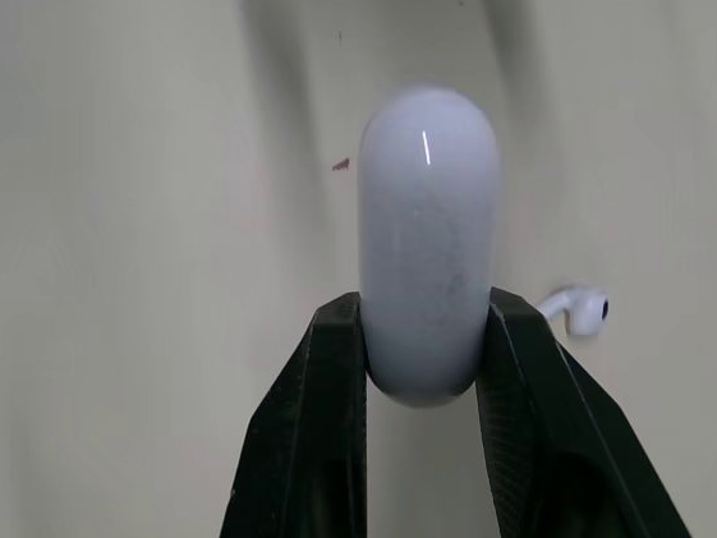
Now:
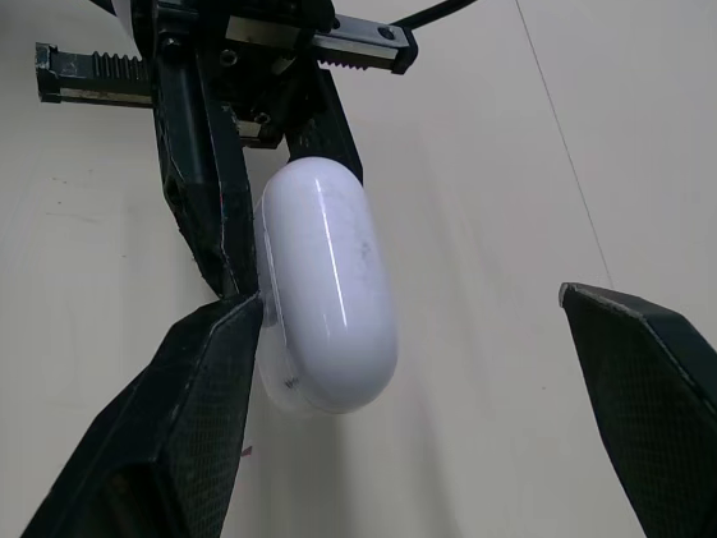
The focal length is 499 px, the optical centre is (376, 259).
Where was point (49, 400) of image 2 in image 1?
[106, 72]
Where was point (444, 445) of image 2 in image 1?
[594, 145]
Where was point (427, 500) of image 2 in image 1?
[569, 208]
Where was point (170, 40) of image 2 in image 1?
out of view
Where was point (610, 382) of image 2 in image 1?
on the gripper
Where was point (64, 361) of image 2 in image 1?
[115, 27]
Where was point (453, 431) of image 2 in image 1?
[608, 129]
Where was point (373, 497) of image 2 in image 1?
[501, 200]
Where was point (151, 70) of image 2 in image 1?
out of view
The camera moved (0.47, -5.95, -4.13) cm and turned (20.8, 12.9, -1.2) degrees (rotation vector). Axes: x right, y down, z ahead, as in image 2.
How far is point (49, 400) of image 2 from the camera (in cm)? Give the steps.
Match in image 1: (106, 72)
Lens distortion: small
With the camera's turn undone = (106, 72) rotated by (-20.8, -12.9, 1.2) degrees = (-32, 241)
Disparity in y = 241 - 400 = -159 px
Pixels from centre = 241 - 259 = -18 px
Depth = (focal length * move down - pixels from centre * move ahead) / disparity = (499 * (-5.95) - (-18) * (-4.13)) / (-159) = (-2969.05 - 74.34) / (-159) = -3043.39 / (-159) = 19.1 cm
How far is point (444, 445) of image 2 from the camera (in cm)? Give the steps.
Match in image 1: (594, 145)
Lens distortion: small
With the camera's turn undone = (594, 145) rotated by (-20.8, -12.9, 1.2) degrees = (468, 334)
Disparity in y = 334 - 445 = -111 px
Pixels from centre = 334 - 259 = 75 px
Depth = (focal length * move down - pixels from centre * move ahead) / disparity = (499 * (-5.95) - 75 * (-4.13)) / (-111) = (-2969.05 - (-309.75)) / (-111) = -2659.3 / (-111) = 24.0 cm
